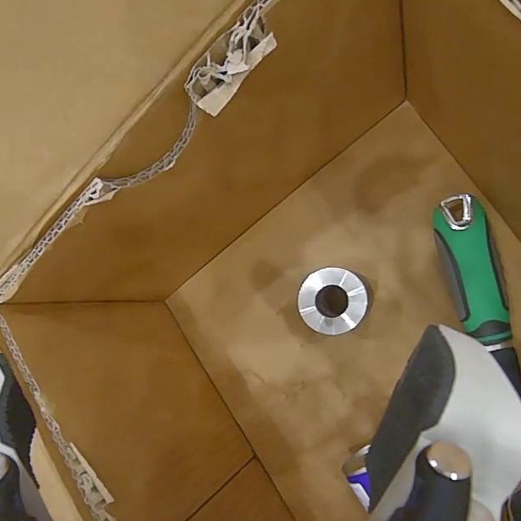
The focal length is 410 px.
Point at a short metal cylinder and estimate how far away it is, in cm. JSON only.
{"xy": [334, 299], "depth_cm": 23.4}
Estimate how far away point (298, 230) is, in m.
0.282
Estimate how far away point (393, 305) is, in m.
0.259
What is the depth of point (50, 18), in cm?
12.8
